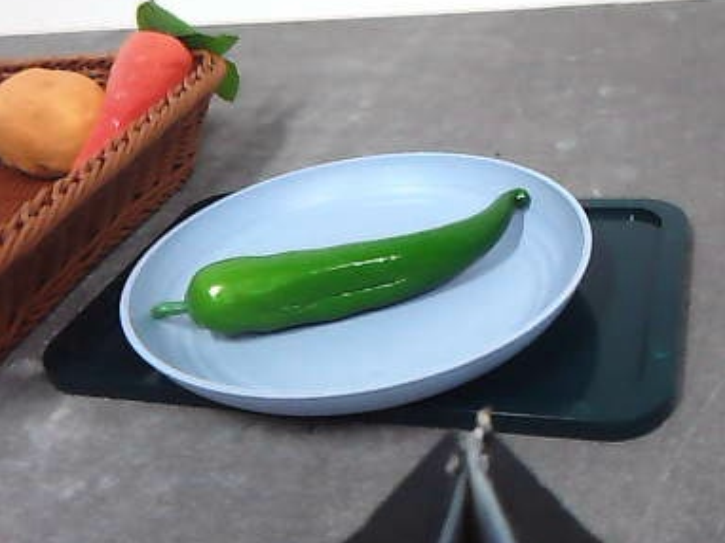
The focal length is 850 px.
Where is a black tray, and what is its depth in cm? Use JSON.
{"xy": [598, 376], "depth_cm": 32.0}
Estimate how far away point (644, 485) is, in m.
0.282
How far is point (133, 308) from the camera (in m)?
0.352
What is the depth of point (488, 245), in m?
0.382
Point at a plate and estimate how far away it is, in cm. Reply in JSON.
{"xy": [405, 352], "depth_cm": 34.2}
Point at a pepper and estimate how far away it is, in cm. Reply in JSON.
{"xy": [291, 289], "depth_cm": 34.8}
